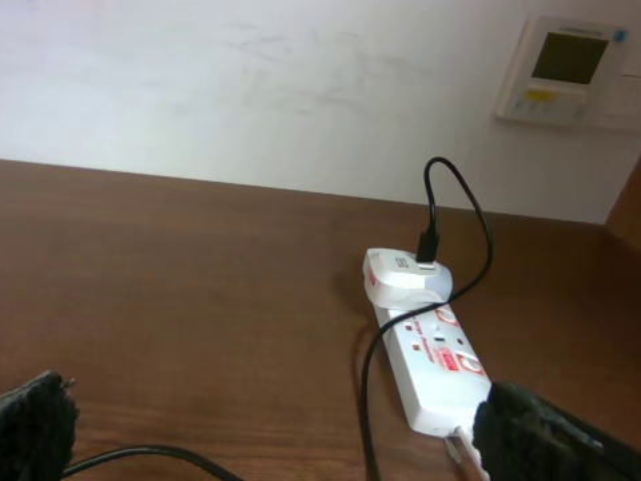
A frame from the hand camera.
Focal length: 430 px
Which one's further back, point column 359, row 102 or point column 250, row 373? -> point column 359, row 102
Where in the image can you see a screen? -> column 570, row 70
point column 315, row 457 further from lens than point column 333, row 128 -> no
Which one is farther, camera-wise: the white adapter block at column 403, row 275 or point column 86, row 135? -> point column 86, row 135
